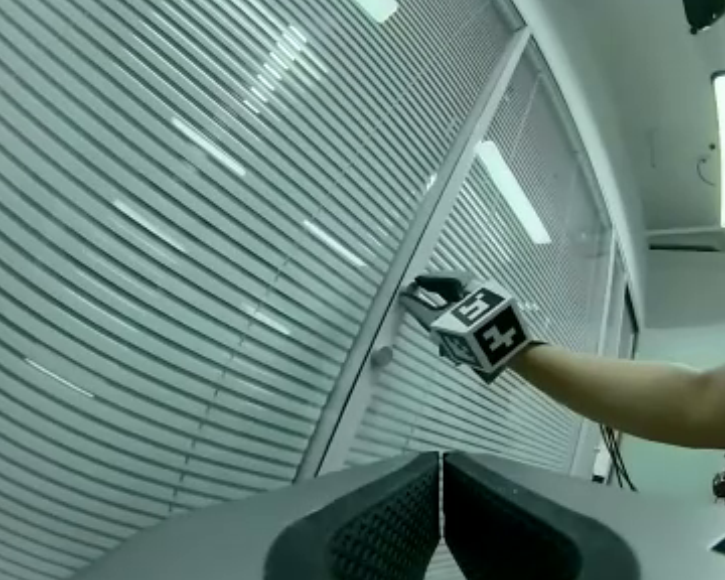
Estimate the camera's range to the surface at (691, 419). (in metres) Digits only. 0.17
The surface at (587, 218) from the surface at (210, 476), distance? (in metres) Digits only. 1.48
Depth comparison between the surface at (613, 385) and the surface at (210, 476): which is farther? surface at (210, 476)
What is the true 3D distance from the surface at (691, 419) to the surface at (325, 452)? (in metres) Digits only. 0.45
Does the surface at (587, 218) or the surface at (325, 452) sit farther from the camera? surface at (587, 218)
